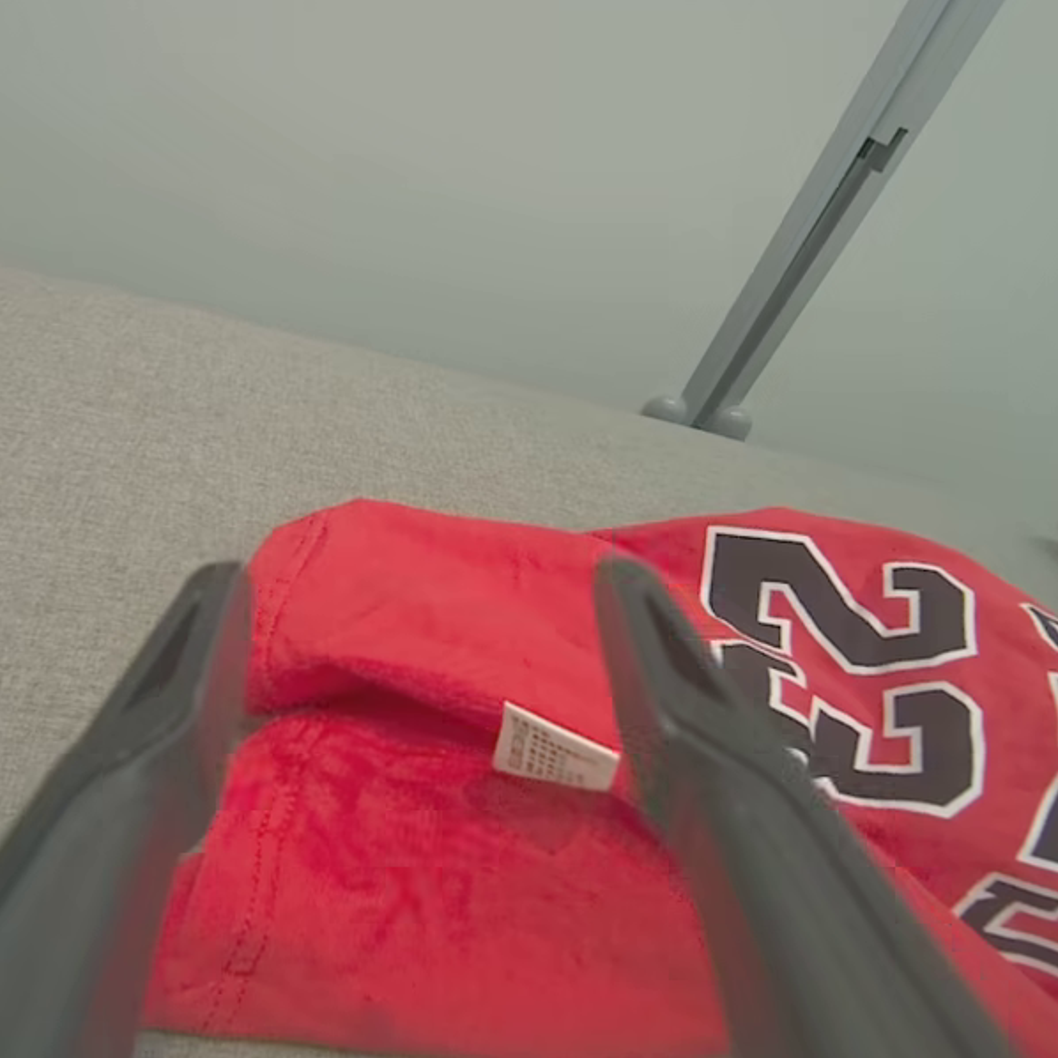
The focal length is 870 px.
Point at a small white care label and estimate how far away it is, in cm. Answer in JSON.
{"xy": [540, 752], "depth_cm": 18.9}
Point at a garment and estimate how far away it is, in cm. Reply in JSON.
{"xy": [430, 906], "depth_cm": 18.7}
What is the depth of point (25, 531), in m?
0.268
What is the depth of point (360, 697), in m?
0.213
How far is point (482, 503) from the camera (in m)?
0.345
